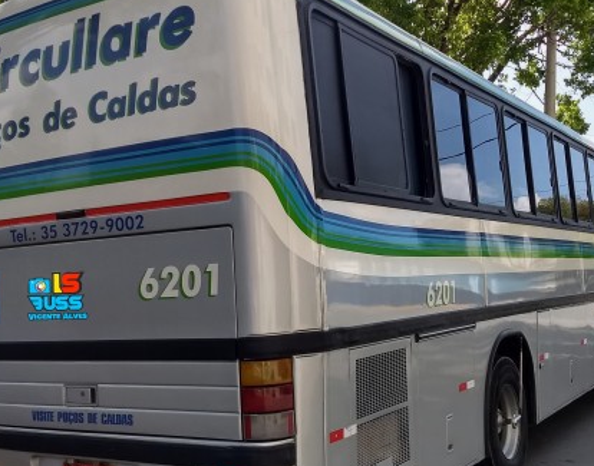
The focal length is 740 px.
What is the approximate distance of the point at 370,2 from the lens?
12710 mm

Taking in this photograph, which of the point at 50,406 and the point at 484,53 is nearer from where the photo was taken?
the point at 50,406

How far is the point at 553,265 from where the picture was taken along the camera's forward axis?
22.9 ft

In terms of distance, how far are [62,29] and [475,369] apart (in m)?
3.45

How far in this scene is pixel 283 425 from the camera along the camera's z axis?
341cm

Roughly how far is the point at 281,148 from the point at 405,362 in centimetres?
153

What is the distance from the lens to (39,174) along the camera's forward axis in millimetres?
4155

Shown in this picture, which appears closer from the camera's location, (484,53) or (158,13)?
(158,13)

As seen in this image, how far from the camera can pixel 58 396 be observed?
4.03m

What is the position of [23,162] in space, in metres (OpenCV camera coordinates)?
(-1.53, -0.39, 4.24)

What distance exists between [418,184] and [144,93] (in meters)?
1.81

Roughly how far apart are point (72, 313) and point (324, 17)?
207 cm

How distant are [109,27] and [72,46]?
0.93 feet

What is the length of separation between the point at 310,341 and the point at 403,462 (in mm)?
1157

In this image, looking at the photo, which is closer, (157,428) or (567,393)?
(157,428)

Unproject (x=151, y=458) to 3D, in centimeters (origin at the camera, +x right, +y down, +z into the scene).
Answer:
(-71, 111, 365)

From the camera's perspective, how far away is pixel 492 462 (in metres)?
5.44

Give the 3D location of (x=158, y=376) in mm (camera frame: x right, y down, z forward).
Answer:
(-681, 707, 3669)

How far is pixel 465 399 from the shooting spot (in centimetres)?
498

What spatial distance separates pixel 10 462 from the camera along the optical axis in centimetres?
422

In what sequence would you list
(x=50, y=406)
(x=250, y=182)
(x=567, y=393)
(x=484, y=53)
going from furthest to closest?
(x=484, y=53) → (x=567, y=393) → (x=50, y=406) → (x=250, y=182)

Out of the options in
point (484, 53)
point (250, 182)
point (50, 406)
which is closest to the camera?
point (250, 182)

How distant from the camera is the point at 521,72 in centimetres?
1800
